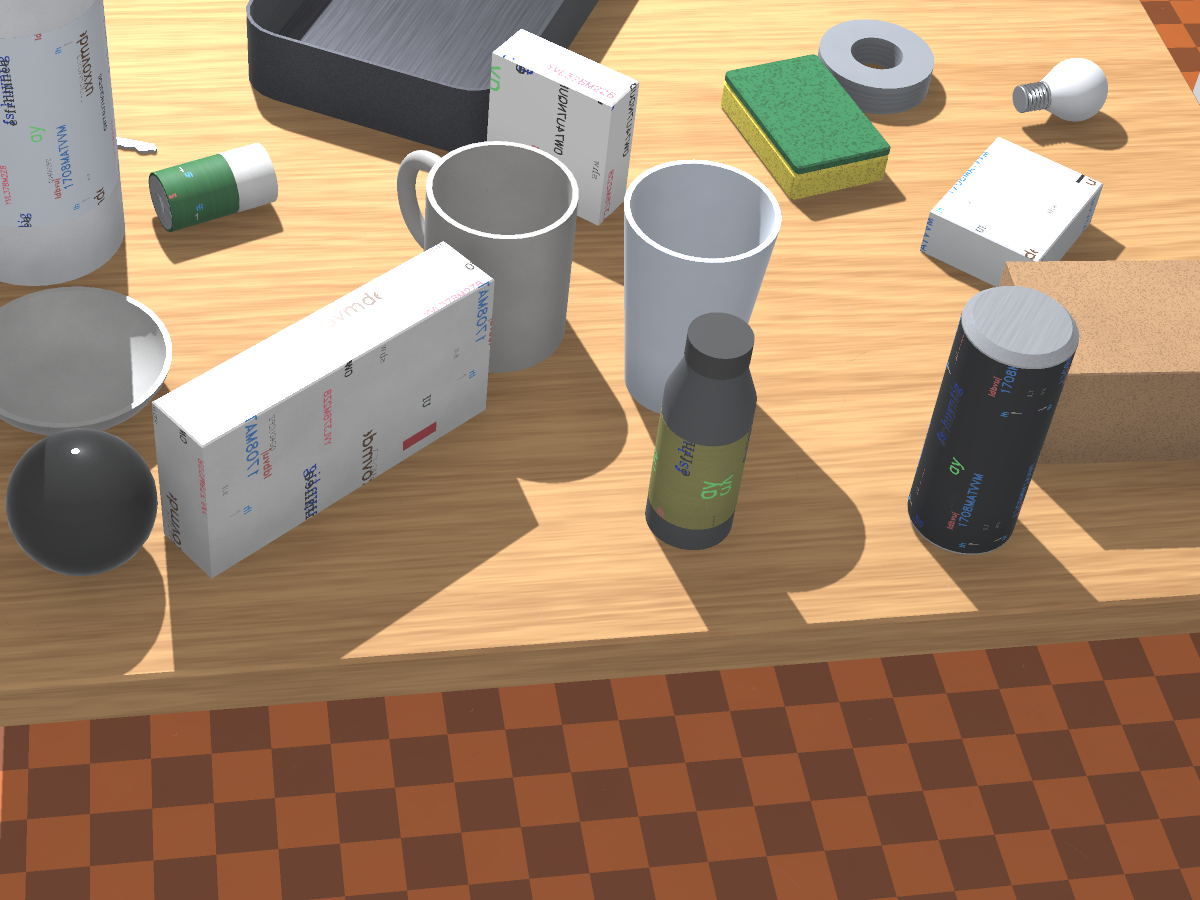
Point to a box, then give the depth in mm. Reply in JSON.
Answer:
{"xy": [566, 115], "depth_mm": 1125}

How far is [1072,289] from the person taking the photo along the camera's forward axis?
3.486ft

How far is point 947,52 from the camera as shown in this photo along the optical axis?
1.31 m

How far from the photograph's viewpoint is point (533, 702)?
173.6 cm

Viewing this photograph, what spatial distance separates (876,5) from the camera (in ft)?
4.38

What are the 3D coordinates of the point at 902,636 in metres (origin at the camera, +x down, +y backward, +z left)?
(0.088, -0.996, -0.143)

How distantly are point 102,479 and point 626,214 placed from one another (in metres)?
0.27

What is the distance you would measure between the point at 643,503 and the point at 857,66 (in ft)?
1.21

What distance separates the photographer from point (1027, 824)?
1.70 m

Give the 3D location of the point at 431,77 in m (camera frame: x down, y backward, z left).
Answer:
(-0.219, -1.238, 0.099)

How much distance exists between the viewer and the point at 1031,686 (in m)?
1.79

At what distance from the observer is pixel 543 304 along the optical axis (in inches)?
41.50

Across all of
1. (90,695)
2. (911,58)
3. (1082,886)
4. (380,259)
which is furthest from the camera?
(1082,886)

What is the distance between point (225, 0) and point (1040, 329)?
58.8 centimetres

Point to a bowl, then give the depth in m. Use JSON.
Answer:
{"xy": [79, 359], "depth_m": 1.051}

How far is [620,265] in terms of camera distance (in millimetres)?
1142

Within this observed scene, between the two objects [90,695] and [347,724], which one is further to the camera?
[347,724]

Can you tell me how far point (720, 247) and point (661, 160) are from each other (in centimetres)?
17.0
